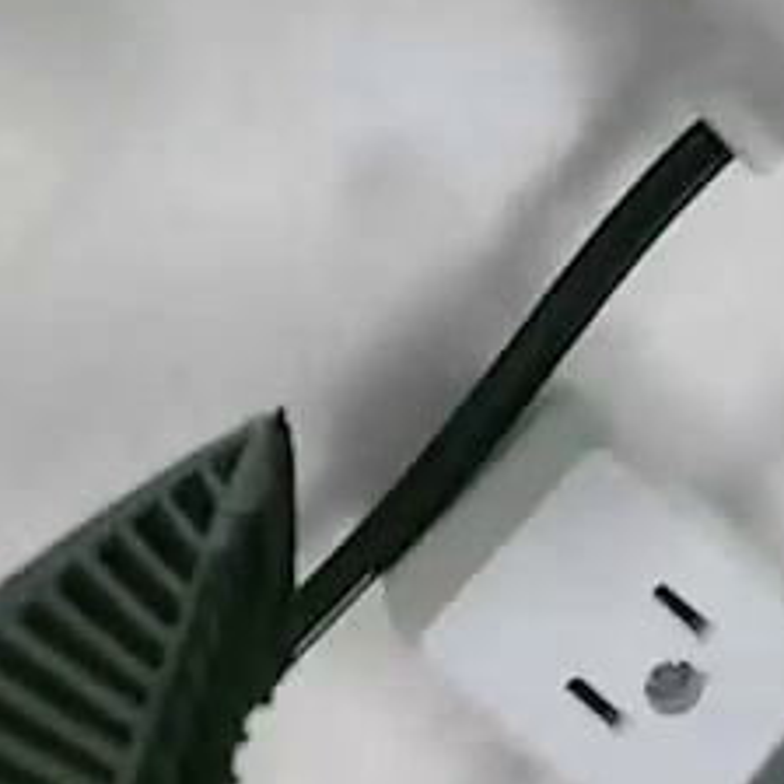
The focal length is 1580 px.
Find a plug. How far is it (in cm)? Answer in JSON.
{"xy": [586, 603], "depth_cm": 15.8}
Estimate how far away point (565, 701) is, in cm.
16.0
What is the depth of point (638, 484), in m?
0.16
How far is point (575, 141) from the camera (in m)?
0.16
